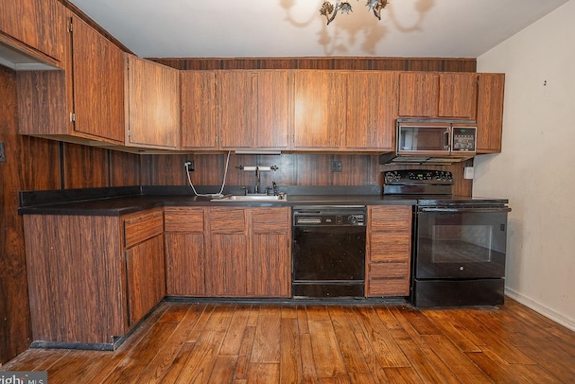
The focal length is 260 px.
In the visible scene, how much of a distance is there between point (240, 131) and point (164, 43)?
122cm

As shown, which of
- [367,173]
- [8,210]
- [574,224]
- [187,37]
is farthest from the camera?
[367,173]

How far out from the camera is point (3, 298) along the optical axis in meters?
1.57

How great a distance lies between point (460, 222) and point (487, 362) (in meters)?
1.11

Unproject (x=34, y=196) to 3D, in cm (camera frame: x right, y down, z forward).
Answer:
(-173, 3, 176)

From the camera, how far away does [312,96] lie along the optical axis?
2572 millimetres

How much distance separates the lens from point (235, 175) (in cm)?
297

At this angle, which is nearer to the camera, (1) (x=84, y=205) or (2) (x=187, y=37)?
(1) (x=84, y=205)

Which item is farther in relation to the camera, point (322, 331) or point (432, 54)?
point (432, 54)

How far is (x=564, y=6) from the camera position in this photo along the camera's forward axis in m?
2.08

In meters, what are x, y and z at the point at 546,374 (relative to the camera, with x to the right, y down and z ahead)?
(1.55, 1.09, 1.59)

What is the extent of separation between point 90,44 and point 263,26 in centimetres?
136

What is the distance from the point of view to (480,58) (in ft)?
9.59

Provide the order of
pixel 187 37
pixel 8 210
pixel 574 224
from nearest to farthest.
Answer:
pixel 8 210, pixel 574 224, pixel 187 37

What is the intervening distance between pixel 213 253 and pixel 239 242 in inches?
10.3

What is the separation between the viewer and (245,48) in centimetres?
273

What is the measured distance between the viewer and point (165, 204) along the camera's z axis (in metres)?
2.31

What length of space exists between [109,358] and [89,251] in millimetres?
712

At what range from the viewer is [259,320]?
84.2 inches

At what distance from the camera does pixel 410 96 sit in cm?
260

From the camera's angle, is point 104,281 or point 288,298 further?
point 288,298

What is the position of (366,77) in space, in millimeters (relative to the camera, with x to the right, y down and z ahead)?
(781, -1138, 2575)

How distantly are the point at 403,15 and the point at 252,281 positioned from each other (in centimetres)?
264
